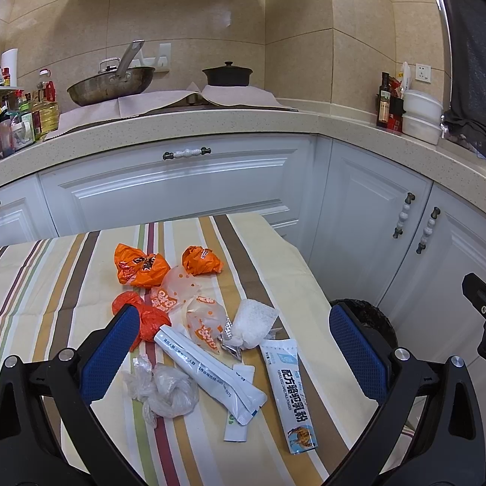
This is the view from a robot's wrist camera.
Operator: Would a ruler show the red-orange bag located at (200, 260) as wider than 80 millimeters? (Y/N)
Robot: N
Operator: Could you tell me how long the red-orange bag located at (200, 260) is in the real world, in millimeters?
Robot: 57 millimeters
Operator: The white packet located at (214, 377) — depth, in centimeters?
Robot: 19.1 centimeters
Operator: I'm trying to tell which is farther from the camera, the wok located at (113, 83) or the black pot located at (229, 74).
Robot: The black pot
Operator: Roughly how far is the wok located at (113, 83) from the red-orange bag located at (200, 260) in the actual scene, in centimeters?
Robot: 60.0 centimeters
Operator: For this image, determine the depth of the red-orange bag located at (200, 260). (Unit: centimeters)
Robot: 32.9 centimeters
